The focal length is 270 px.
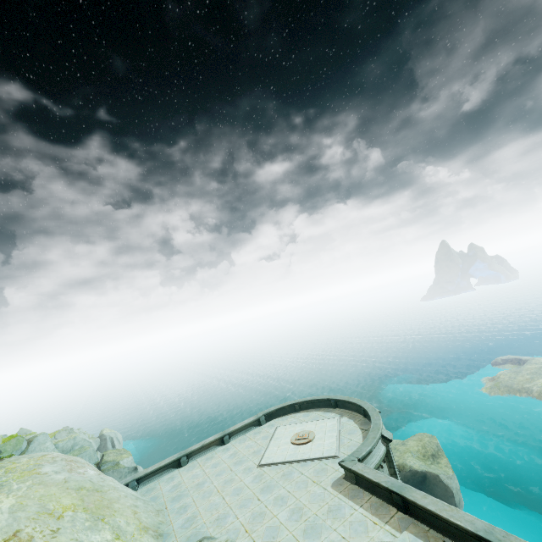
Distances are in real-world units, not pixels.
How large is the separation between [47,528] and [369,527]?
1470cm

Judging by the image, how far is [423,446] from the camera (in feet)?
89.5

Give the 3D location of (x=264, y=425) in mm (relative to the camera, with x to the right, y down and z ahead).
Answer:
(-595, 14472, 25375)

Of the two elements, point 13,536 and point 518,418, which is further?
point 518,418

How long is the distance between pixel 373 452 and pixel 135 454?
6336 cm

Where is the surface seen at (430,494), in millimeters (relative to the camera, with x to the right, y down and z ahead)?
(14101, 19711, 23938)

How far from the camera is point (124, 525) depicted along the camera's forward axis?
14344 mm

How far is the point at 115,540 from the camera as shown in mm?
13453

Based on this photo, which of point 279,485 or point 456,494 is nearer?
point 279,485

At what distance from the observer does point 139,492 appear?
1964 centimetres

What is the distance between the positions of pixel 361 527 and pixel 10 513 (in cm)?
1601

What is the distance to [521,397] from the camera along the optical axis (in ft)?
125

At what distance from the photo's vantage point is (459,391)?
4472cm

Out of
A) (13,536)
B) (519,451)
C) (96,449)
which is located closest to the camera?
(13,536)

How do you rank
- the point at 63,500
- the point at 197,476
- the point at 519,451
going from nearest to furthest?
1. the point at 63,500
2. the point at 197,476
3. the point at 519,451

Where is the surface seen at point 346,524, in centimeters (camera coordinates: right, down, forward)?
(348, 1165, 1245)

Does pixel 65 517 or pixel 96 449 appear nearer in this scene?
pixel 65 517

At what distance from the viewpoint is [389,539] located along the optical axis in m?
11.2

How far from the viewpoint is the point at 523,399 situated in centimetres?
3775

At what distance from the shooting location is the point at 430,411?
45625 millimetres

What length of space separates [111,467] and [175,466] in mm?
5649

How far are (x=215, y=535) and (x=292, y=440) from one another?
8307mm

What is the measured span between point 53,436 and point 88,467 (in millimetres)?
54555
